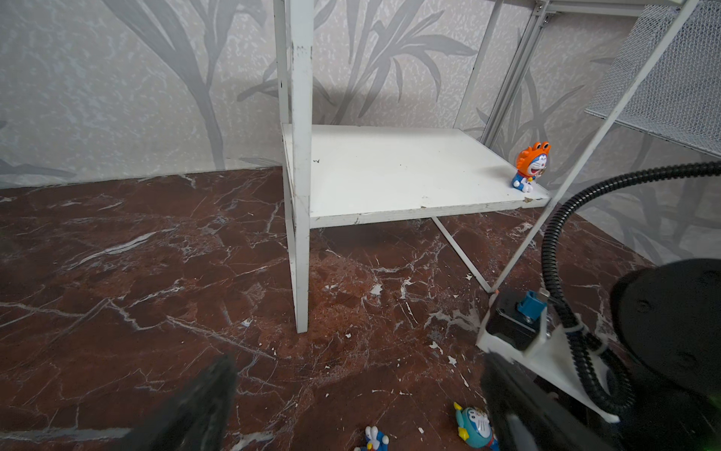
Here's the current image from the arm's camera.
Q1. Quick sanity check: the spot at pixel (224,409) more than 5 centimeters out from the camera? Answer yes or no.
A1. Yes.

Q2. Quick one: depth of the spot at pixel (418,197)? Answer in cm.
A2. Looks like 25.0 centimeters.

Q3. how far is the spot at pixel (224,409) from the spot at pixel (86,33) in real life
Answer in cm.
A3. About 58.1 centimeters apart.

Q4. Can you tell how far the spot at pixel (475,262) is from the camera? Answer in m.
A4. Its depth is about 0.433 meters.

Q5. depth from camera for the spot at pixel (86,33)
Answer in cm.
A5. Its depth is about 38.7 centimeters.

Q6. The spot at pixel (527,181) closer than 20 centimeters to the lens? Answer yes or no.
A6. No.

